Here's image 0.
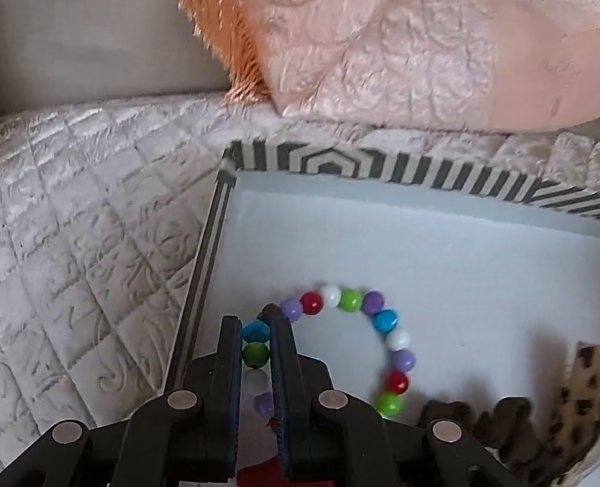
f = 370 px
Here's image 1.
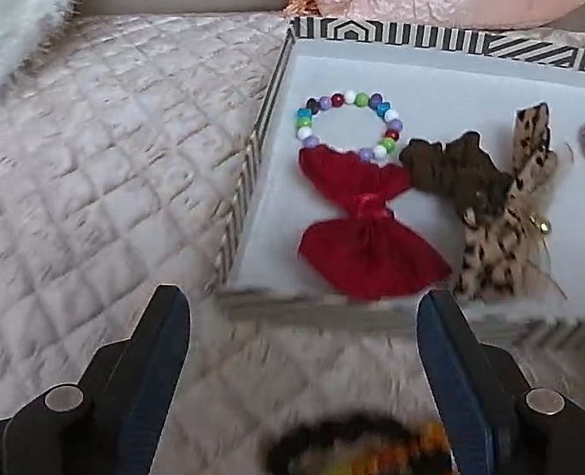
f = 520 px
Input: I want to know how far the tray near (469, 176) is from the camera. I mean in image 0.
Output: The tray near (469, 176) sits about 0.156m away.
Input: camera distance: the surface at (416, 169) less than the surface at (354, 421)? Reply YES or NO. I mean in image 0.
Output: NO
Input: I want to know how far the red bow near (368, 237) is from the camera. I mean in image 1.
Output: Approximately 0.258m.
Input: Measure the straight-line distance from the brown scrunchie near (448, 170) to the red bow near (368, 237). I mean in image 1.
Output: approx 0.071m
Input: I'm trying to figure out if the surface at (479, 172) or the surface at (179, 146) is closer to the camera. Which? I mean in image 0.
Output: Closer: the surface at (479, 172)
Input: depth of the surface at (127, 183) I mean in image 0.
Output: It's roughly 0.194m from the lens.
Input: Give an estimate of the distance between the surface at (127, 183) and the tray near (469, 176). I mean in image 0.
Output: About 0.180m, straight-line.
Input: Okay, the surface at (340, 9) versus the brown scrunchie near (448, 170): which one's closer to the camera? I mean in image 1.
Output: The brown scrunchie near (448, 170) is the nearer one.
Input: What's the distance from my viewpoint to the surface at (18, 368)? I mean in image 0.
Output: It's 0.135m away.
